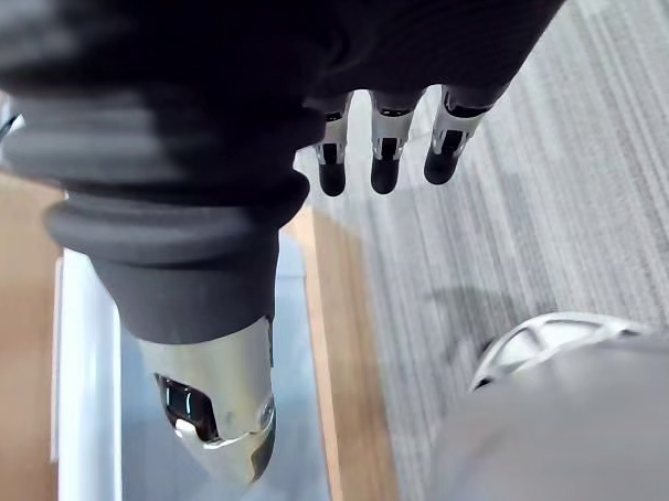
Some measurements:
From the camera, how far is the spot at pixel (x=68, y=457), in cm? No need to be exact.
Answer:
17 centimetres, roughly.
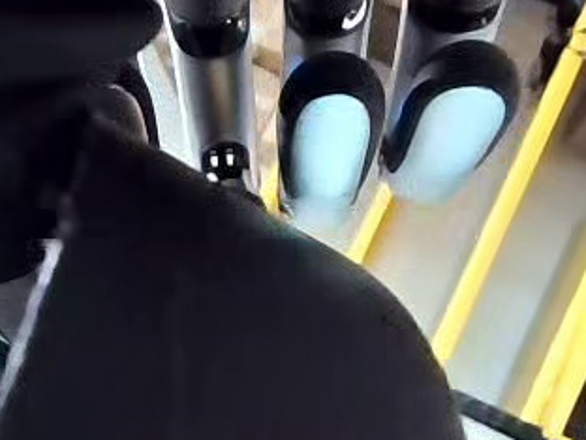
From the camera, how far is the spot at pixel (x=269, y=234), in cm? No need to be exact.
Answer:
7 centimetres, roughly.
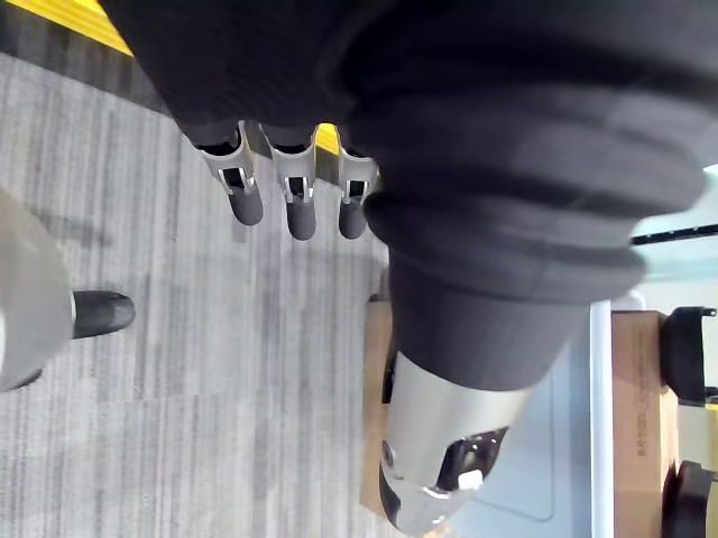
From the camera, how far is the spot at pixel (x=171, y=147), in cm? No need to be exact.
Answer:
57 centimetres, roughly.
